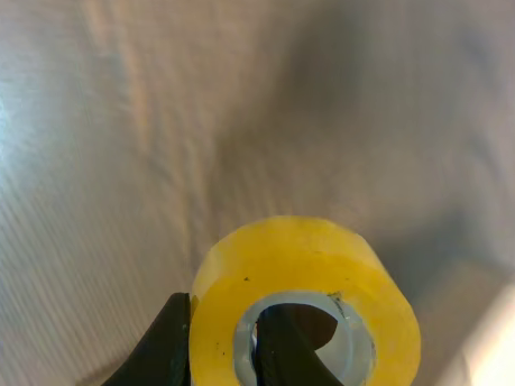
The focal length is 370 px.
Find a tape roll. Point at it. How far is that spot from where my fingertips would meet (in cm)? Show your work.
Where the fingertips would meet: at (217, 313), depth: about 9.5 cm
Tape roll: at (292, 258), depth: about 7.7 cm
Ahead = object depth - fingertip depth = 7.7 - 9.5 = -1.8 cm
Right of the fingertips: about 1.6 cm
Down from the fingertips: about -1.8 cm
Distance = sqrt(ahead^2 + right^2 + down^2) = sqrt((-1.8)^2 + 1.6^2 + (-1.8)^2) = 3.0 cm
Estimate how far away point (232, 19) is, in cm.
22.0
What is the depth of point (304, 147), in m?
0.256
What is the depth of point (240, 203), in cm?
25.0
